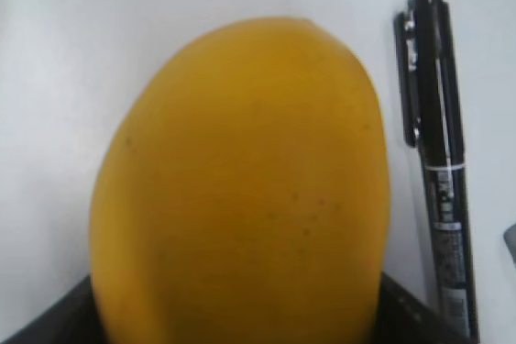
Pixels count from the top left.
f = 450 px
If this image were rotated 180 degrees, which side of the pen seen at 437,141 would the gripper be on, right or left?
right
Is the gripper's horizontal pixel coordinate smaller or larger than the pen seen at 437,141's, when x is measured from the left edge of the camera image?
smaller
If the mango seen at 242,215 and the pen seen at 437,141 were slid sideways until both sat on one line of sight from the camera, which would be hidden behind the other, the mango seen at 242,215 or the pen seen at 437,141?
the pen
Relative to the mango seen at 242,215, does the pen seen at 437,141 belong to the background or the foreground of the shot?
the background
